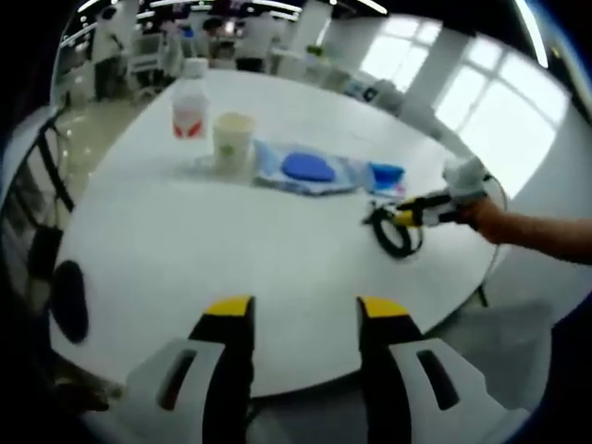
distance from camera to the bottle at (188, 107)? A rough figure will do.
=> 0.19 metres
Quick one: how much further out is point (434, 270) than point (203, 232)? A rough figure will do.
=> 0.10 metres
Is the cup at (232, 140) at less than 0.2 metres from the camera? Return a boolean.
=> false
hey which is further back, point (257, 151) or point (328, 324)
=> point (257, 151)
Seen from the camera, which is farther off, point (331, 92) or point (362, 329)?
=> point (331, 92)
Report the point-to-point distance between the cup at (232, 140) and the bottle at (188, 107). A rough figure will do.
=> 0.08 metres
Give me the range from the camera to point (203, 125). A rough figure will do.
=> 0.23 metres
